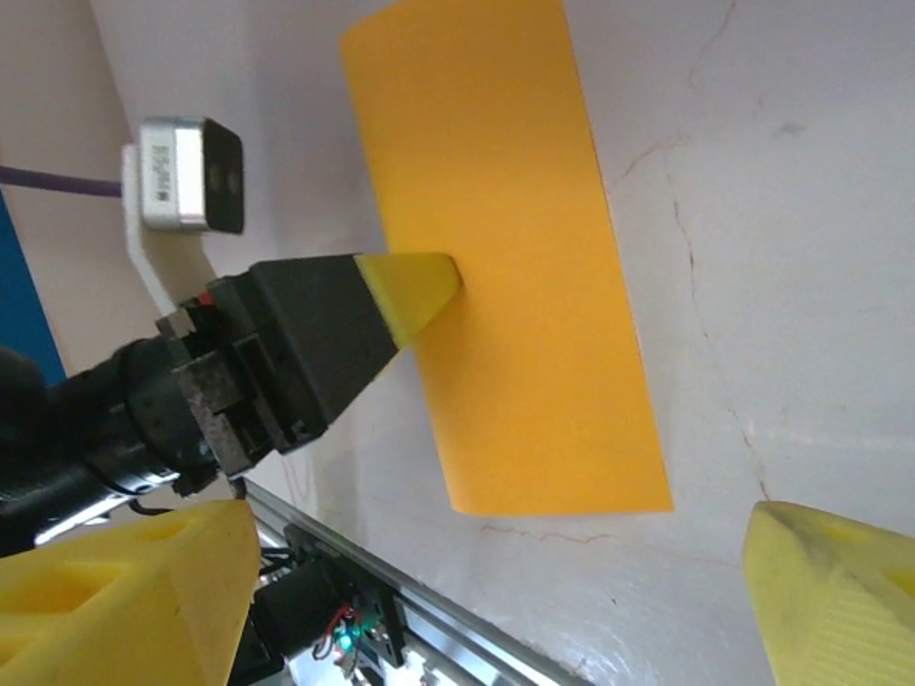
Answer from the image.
L/R offset from the fingertips to the paper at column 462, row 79 - Left 0.6 inches.
the paper depth along approach from the jaw tips - 7.1 inches.
the paper vertical displacement from TCP boresight, wrist camera - Up 1.9 inches.
